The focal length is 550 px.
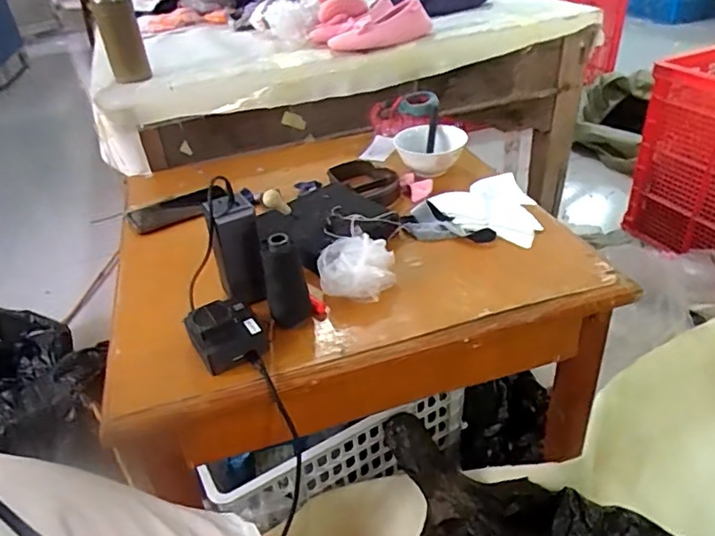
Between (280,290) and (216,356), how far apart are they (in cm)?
10.3

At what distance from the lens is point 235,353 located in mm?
593

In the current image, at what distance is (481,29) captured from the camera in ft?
3.782

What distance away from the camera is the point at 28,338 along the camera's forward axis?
4.657 ft

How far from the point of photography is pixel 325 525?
915 mm

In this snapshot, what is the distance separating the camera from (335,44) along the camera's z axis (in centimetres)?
107.4

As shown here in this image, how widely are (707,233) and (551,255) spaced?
1.033 metres

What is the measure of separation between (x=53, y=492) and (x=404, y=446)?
72.0 cm

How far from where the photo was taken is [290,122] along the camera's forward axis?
1.117m

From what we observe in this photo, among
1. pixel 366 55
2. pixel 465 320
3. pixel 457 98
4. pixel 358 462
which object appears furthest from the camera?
pixel 457 98

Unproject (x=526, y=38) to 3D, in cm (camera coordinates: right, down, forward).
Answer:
(35.5, -48.1, 116.1)

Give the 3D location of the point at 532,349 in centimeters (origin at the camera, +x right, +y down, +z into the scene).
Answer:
(21.6, 10.1, 68.4)

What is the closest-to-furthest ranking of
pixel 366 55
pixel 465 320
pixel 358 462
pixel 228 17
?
pixel 465 320 → pixel 358 462 → pixel 366 55 → pixel 228 17

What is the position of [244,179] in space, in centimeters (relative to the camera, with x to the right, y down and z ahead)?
(-21.1, -16.4, 103.4)

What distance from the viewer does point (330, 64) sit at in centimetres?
106.7

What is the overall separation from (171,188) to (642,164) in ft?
4.423

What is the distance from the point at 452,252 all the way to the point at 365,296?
154 mm

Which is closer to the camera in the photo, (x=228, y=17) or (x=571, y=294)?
(x=571, y=294)

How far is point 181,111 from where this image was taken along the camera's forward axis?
3.381 ft

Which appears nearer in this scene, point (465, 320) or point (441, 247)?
point (465, 320)

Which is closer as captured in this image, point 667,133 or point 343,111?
point 343,111

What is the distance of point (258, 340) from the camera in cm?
60.4

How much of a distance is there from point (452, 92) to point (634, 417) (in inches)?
29.86
